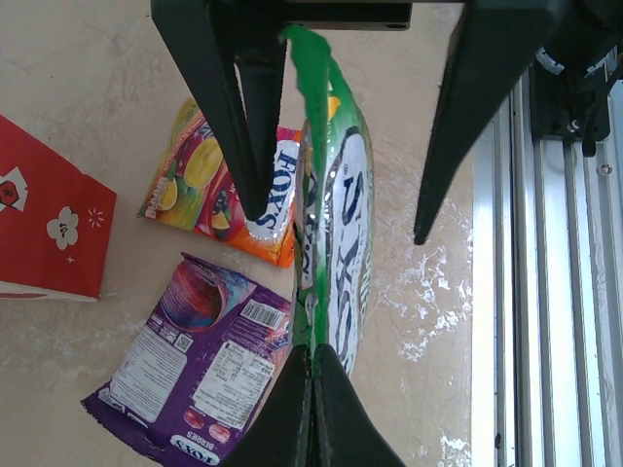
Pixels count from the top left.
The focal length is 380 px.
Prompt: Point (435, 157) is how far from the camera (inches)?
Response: approximately 4 in

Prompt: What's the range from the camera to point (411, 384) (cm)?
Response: approximately 33 cm

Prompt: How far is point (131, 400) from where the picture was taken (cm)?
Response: approximately 31 cm

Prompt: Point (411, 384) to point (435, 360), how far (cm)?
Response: approximately 3 cm

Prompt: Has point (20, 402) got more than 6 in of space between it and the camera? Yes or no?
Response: yes

